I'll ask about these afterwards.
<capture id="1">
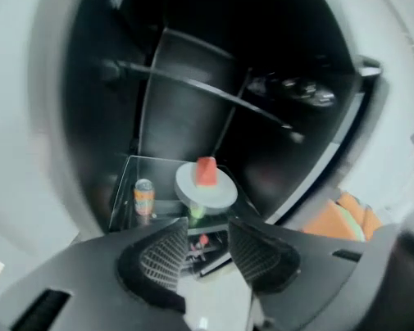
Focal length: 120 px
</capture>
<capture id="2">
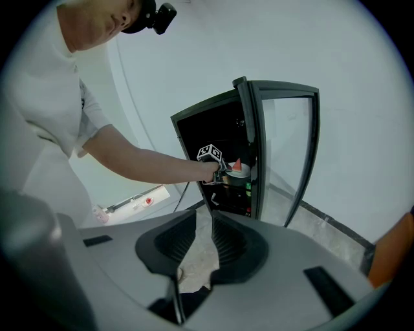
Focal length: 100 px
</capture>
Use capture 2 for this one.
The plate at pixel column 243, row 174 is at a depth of 50.5 cm.
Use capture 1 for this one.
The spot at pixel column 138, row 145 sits 35.3 cm from the camera.
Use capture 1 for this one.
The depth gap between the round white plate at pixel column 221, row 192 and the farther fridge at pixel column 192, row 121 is 9.7 cm.
